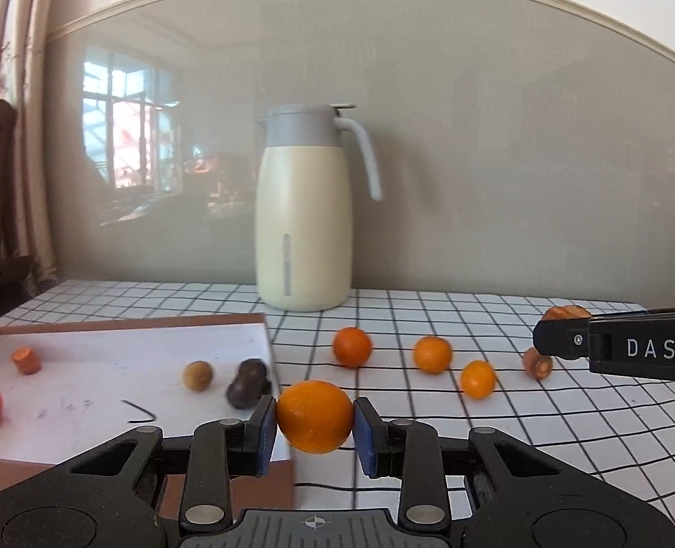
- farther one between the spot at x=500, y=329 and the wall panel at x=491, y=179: wall panel at x=491, y=179
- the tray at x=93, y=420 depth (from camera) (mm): 249
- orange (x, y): x=314, y=416
